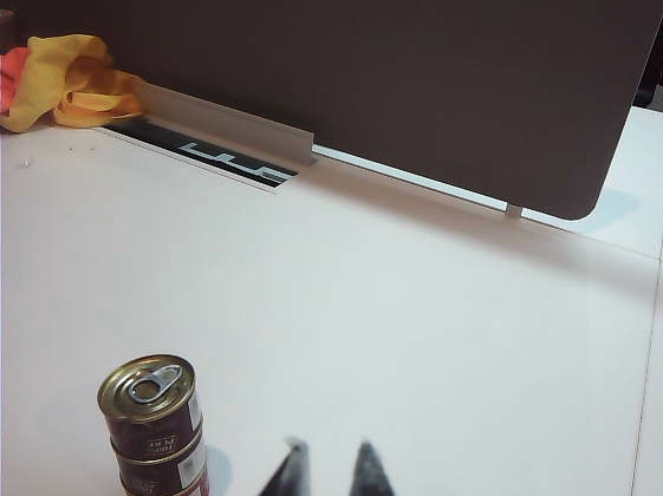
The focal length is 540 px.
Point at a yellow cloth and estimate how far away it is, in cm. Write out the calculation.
Pixel: (69, 78)
Opposite edges: (65, 36), (72, 126)
Size in pixels = √((72 − 65)² + (126 − 36)²) = 90 px
Physical size ≈ 14.1 cm
Distance from the camera = focal length × physical size ÷ size in pixels = 540 × 14.1 ÷ 90 = 84.6 cm
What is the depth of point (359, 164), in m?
0.87
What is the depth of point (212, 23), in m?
0.82
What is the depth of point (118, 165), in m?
0.79
